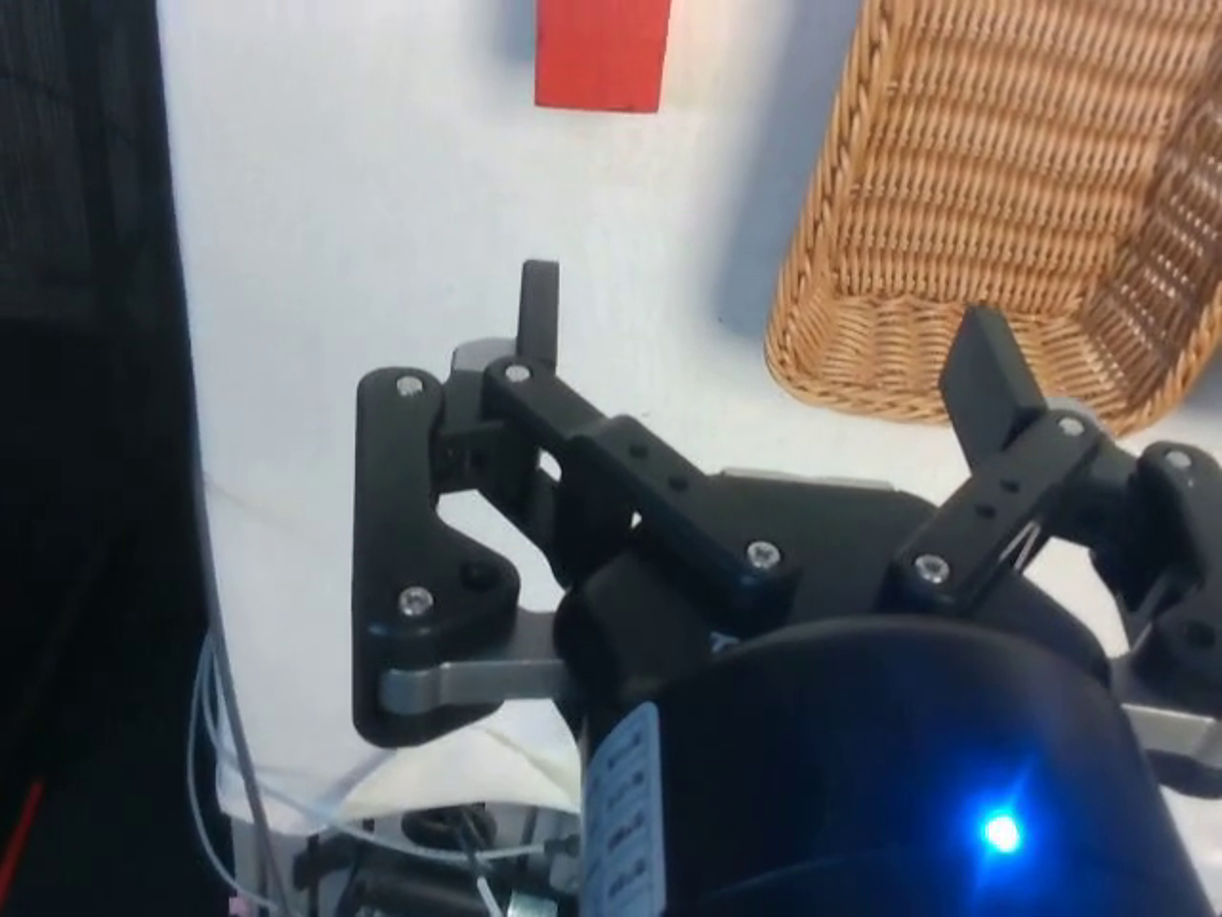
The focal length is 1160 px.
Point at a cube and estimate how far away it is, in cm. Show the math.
Position in the image: (602, 54)
Edge pixels: (536, 54), (664, 57)
Size in pixels = √((664 − 536)² + (57 − 54)²) = 128 px
Actual size ≈ 4.9 cm
Distance from the camera = focal length × actual size ÷ size in pixels = 1160 × 4.9 ÷ 128 = 44.4 cm
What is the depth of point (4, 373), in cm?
152.5
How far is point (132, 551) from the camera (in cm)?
138.5
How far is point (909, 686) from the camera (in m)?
0.113
